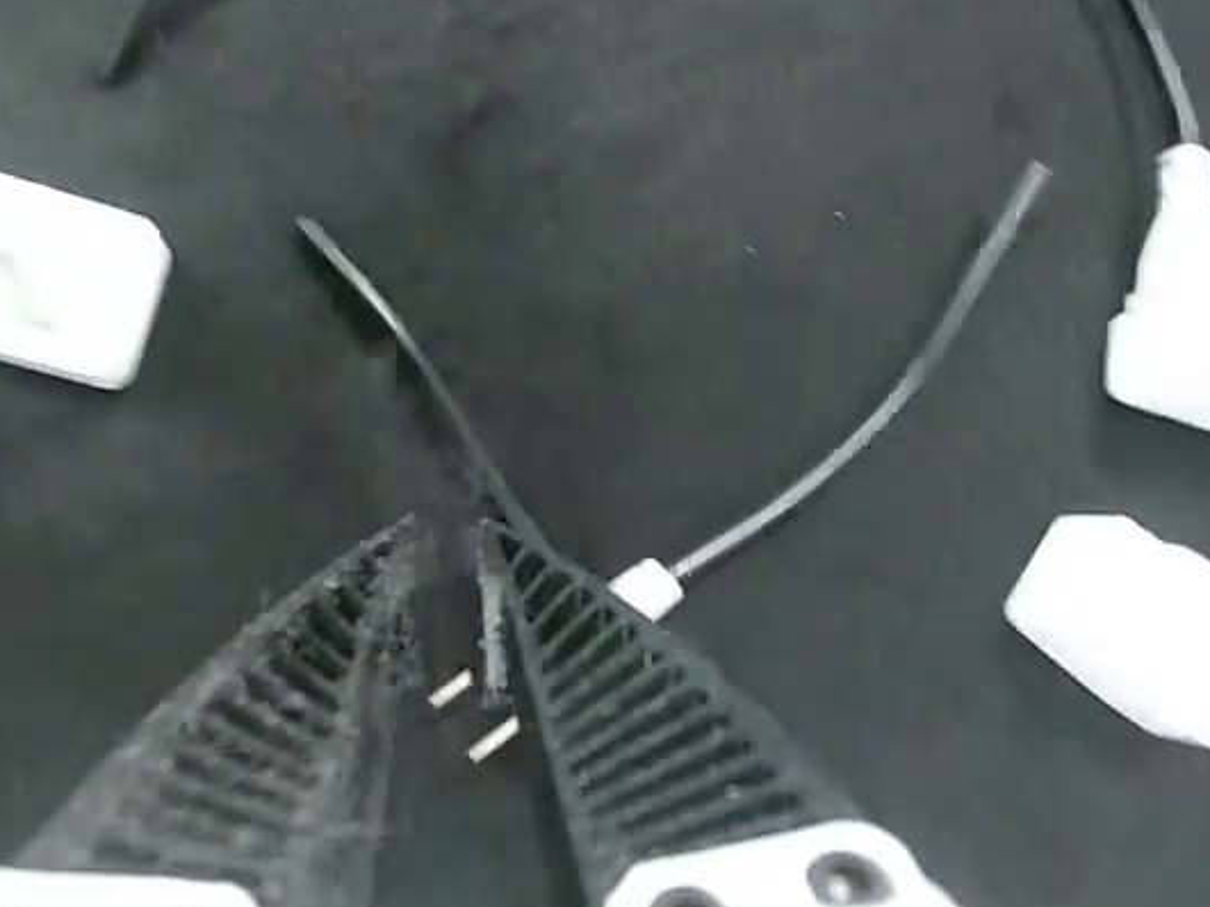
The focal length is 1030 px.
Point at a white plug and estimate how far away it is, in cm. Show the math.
Location: (1192, 327)
Endpoints: (1187, 144), (1187, 422)
Apparent size = 422 - 144 = 278 px
True size ~ 6.6 cm
Depth = focal length * true size / apparent size = 1030 * 6.6 / 278 = 24.5 cm
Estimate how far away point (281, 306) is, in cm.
20.4
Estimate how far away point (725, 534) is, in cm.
21.8
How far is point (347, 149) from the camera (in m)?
0.211
